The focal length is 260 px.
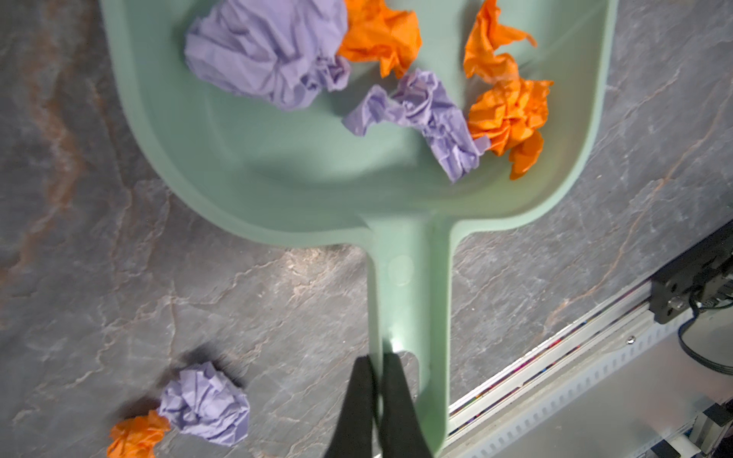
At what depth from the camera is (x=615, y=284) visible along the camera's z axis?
0.210 meters

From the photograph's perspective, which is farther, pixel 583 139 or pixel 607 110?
pixel 607 110

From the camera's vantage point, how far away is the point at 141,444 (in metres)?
0.125

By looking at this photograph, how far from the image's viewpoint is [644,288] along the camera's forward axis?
231 millimetres

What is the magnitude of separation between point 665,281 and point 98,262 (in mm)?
382

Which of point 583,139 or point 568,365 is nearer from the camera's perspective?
point 583,139

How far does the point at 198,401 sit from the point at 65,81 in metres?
0.124

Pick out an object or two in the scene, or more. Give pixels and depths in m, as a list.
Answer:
- paper scraps (269, 59): 0.069 m

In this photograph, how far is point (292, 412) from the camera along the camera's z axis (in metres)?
0.166

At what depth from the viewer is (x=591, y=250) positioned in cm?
18.2

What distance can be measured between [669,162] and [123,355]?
0.324 m

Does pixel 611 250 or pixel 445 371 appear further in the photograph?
pixel 611 250

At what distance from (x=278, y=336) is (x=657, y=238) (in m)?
0.282

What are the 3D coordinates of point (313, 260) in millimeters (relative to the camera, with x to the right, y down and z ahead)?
(-28, 16, 124)

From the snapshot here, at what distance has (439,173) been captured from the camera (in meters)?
0.109

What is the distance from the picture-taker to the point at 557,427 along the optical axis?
1.002ft

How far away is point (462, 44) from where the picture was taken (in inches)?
3.93

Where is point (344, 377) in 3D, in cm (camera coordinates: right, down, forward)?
(-1.7, 9.1, 16.6)
